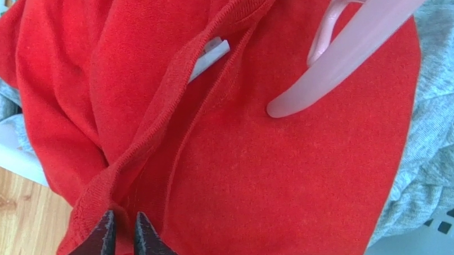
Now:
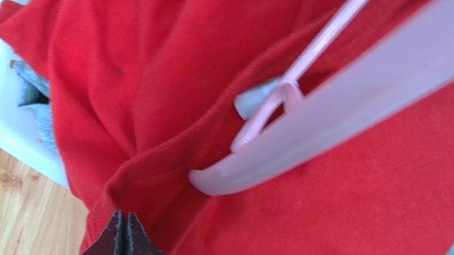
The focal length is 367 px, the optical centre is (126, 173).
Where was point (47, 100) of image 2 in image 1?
[21, 108]
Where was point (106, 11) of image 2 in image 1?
[60, 18]
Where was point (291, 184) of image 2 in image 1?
[235, 135]
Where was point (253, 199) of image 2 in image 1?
[203, 154]
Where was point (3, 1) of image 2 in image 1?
out of view
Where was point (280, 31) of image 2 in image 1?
[202, 3]
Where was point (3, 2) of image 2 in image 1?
out of view
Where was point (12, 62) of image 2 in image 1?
out of view
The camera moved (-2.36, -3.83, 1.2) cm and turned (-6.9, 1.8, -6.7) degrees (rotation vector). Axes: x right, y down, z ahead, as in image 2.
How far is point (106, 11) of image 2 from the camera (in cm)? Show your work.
In image 1: (60, 18)
Lens distortion: small
Corrected for the turn = (60, 18) rotated by (6.9, -1.8, 6.7) degrees = (66, -46)
Parallax in y = -46 - 11 = -57 px
Pixels from centre = -46 - 173 = -219 px
Depth = (focal length * move down - pixels from centre * move ahead) / parallax = (367 * (-3.83) - (-219) * 1.2) / (-57) = (-1405.61 - (-262.8)) / (-57) = -1142.81 / (-57) = 20.0 cm
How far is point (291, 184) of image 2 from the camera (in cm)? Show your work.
In image 1: (235, 135)
Lens distortion: small
Corrected for the turn = (235, 135) rotated by (6.9, -1.8, 6.7) degrees = (231, 103)
Parallax in y = 103 - 184 = -81 px
Pixels from centre = 103 - 173 = -70 px
Depth = (focal length * move down - pixels from centre * move ahead) / parallax = (367 * (-3.83) - (-70) * 1.2) / (-81) = (-1405.61 - (-84)) / (-81) = -1321.61 / (-81) = 16.3 cm
